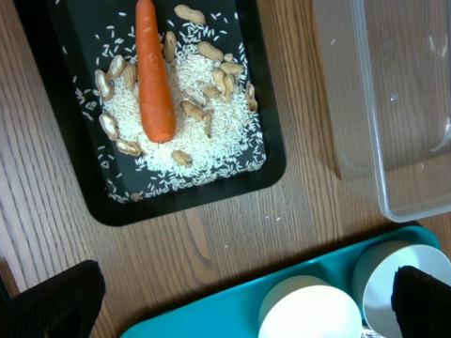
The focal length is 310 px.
Suppose a sheet of paper hides the photo's right half. Would most of the carrot at column 157, row 107 be hidden?
[a] yes [b] no
Answer: [b] no
If I pad the canvas so the black tray at column 42, row 13 ends up centred, which side needs the extra padding, right or left?
[a] right [b] left
Answer: [b] left
